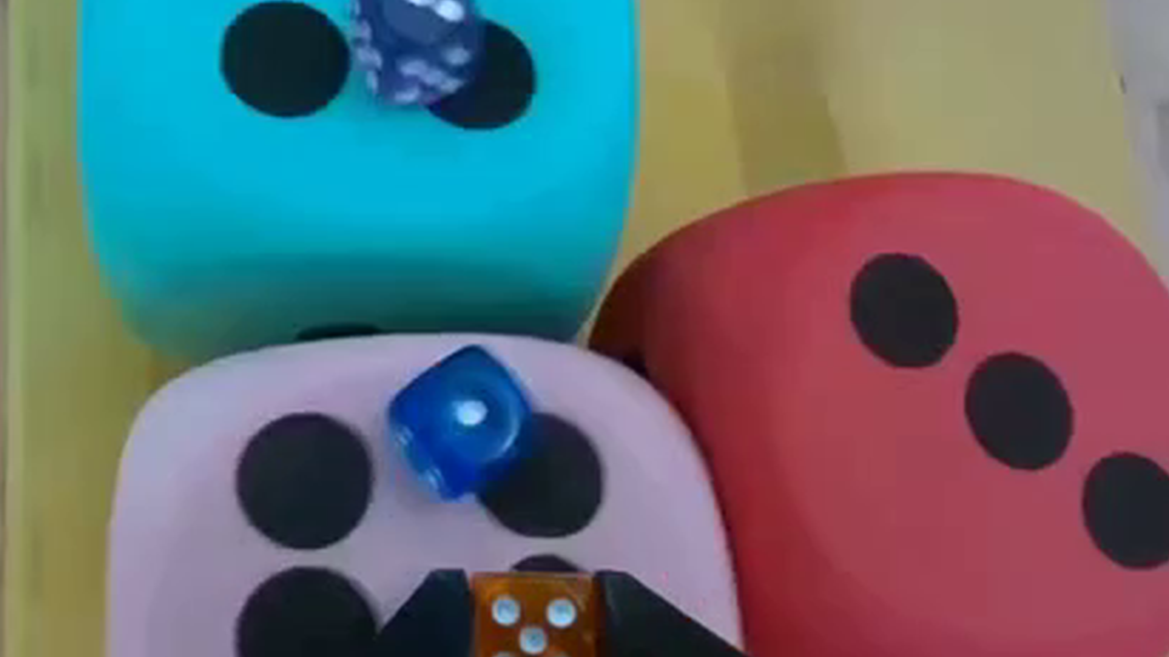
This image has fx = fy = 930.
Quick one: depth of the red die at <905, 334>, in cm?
13.1 centimetres
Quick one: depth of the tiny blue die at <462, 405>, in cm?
10.7 centimetres
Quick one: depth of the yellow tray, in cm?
23.8 centimetres
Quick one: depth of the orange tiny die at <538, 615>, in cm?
10.2 centimetres
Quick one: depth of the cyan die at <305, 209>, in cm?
12.2 centimetres
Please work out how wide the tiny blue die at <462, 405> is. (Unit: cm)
1.6 centimetres
